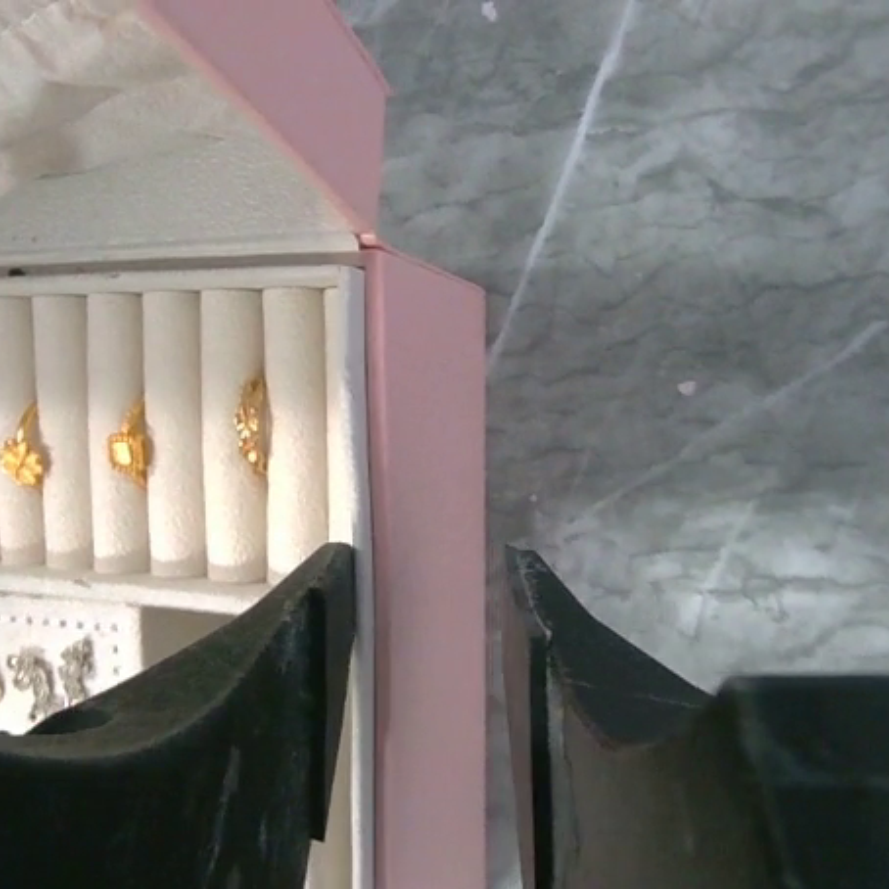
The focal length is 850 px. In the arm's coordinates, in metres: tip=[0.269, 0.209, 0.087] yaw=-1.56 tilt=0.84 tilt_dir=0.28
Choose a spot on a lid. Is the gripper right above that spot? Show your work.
Lid: pixel (40, 132)
Spot straight below the gripper: (526, 516)
Gap right in the image: about -0.054 m
Gap up in the image: about 0.072 m
Image right, in the arm's axes = (cos(yaw), sin(yaw)) = (cos(-1.56), sin(-1.56)) = (0.011, -1.000)
Image up, in the arm's axes = (-sin(yaw), cos(yaw)) = (1.000, 0.011)
Move = gap right * image right + gap up * image up = -0.054 * (0.011, -1.000) + 0.072 * (1.000, 0.011) = (0.071, 0.055) m
Goal = tip + move = (0.269, 0.209) + (0.071, 0.055) = (0.340, 0.264) m
Distance to move = sqrt(0.071^2 + 0.055^2) = 0.090 m
Lined up (within 0.02 m)? 0.090 >= 0.02, so no
